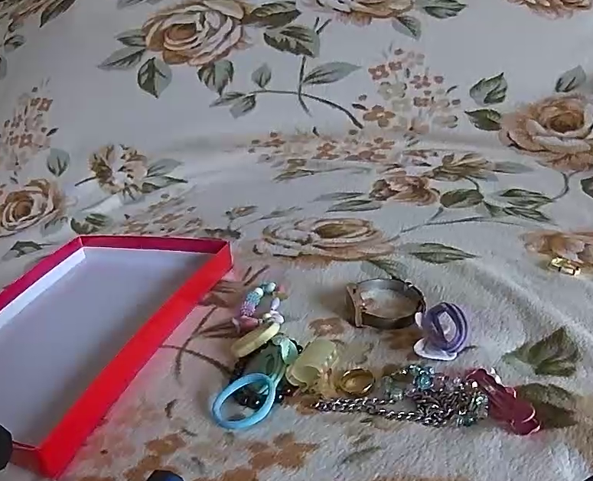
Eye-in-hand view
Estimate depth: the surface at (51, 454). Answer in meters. 0.236
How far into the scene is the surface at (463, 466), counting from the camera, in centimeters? 20.8
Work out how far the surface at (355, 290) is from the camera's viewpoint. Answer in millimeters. 375
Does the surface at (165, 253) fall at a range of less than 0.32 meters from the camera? no
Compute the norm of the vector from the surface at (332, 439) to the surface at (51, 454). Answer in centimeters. 17.2
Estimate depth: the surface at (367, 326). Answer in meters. 0.348
